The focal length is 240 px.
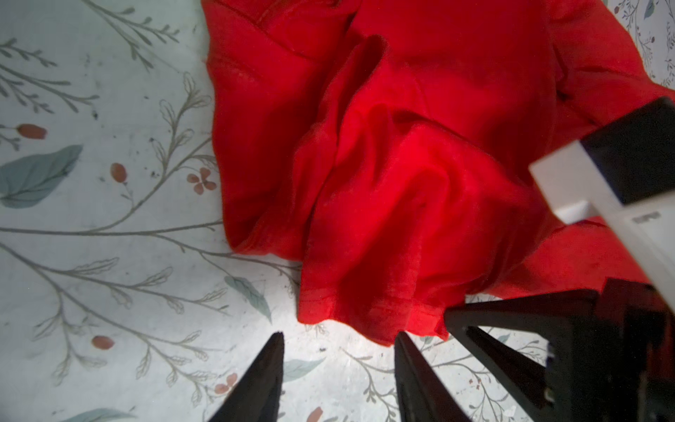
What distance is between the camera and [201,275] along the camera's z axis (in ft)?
0.39

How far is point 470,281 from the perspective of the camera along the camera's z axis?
0.534 ft

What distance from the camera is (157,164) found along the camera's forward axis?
11.1 centimetres

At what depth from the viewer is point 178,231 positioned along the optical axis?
0.12m

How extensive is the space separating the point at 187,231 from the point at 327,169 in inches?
2.93

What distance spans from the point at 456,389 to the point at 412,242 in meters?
0.14

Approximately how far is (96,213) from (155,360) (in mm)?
69

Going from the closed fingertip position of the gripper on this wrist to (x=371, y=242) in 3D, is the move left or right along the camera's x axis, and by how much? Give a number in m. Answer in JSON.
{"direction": "right", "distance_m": 0.019}

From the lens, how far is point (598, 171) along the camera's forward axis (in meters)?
0.10

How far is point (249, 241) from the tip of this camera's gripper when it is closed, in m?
0.06

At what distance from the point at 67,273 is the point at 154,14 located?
11.4 centimetres

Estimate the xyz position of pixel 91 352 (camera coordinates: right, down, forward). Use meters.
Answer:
(-0.109, 0.059, 0.105)

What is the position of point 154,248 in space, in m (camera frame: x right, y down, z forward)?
(-0.087, 0.017, 0.112)

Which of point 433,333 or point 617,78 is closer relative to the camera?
point 433,333

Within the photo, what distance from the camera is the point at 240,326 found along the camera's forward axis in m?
0.13

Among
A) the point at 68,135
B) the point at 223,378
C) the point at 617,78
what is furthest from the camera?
the point at 617,78

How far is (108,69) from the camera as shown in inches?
4.07

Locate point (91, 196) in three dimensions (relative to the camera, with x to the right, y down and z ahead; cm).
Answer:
(-10.7, -0.6, 10.3)

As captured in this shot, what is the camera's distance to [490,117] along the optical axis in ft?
0.50

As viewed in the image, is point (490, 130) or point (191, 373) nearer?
point (191, 373)

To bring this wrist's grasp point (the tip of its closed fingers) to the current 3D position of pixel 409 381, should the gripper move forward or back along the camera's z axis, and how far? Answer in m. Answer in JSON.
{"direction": "back", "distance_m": 0.019}

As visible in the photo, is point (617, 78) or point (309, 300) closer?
point (309, 300)

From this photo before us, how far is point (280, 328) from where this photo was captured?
0.14 meters

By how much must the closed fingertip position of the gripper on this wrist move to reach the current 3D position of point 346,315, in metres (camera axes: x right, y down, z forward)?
(0.006, 0.002, 0.034)

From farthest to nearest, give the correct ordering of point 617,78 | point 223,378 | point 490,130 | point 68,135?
point 617,78, point 490,130, point 223,378, point 68,135

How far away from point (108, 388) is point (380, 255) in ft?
0.46

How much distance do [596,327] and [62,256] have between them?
0.23 m
